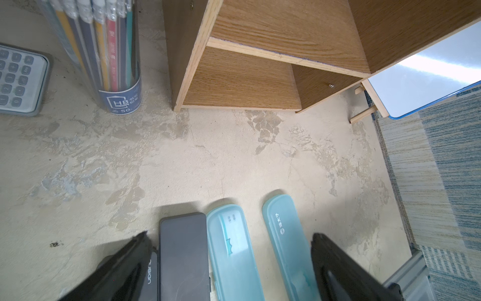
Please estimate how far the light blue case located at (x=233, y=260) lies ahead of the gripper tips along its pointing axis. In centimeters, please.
about 10.5 cm
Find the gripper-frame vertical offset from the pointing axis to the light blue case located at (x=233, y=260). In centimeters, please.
19.3 cm down
